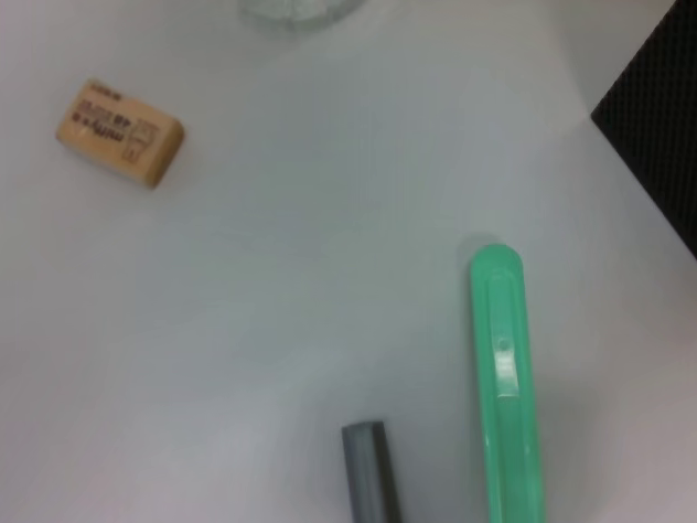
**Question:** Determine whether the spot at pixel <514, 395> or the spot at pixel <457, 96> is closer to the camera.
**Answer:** the spot at pixel <514, 395>

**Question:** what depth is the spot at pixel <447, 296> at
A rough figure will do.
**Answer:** roughly 207mm

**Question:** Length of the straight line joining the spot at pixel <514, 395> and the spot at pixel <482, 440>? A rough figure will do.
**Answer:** roughly 17mm

